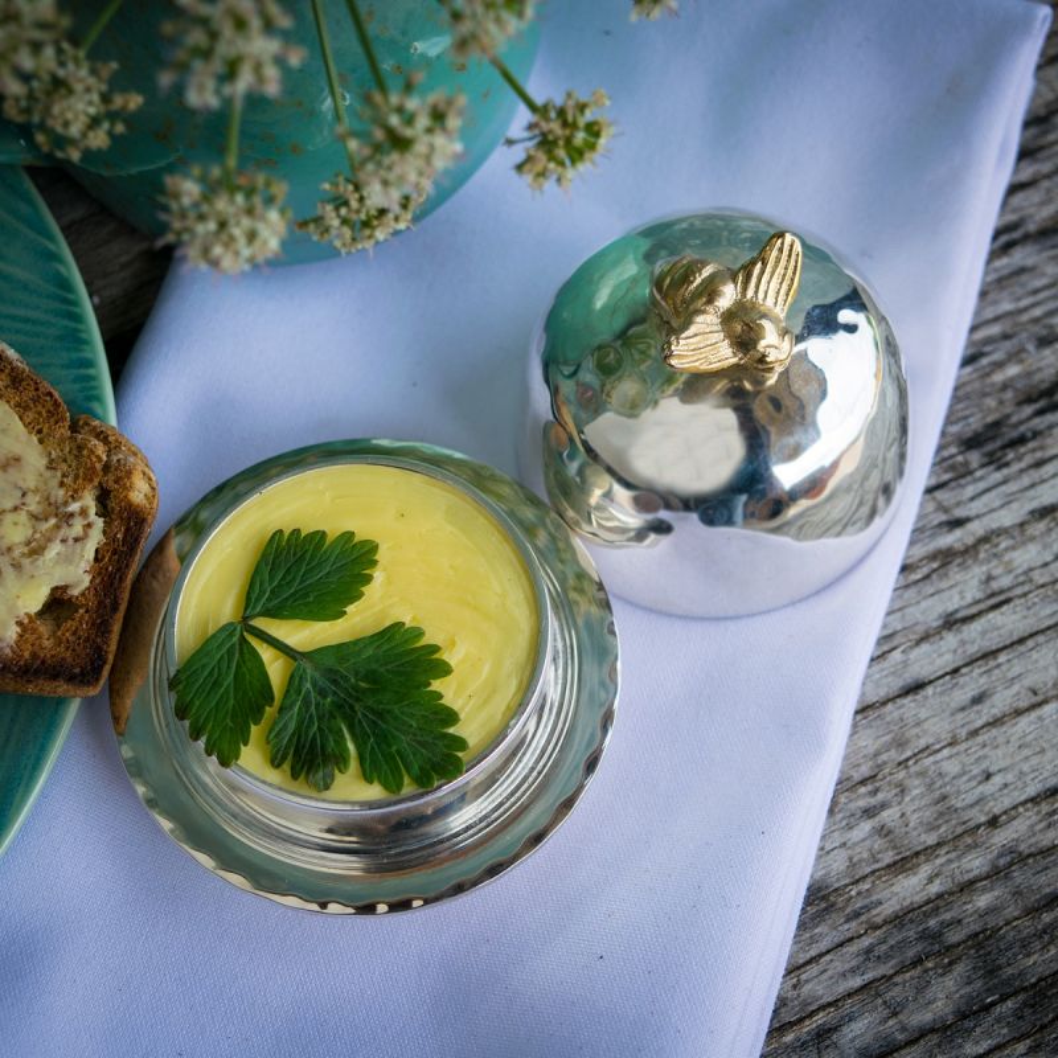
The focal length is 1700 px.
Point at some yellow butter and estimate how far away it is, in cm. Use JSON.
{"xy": [406, 586], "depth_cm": 41.1}
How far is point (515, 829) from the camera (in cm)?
42.2
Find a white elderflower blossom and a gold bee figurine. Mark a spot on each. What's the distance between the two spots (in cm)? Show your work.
White elderflower blossom: at (388, 168), depth ≈ 34.3 cm
Gold bee figurine: at (730, 310), depth ≈ 38.6 cm
Gap in the image plane ≈ 7.8 cm
Depth gap = 38.6 − 34.3 = 4.3 cm
Total distance = √(gap in the image plane² + depth gap²) = √(7.8² + 4.3²) = 8.9 cm
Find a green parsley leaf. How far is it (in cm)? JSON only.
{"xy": [369, 713], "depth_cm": 39.3}
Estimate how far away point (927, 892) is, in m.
0.476
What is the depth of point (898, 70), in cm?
50.4
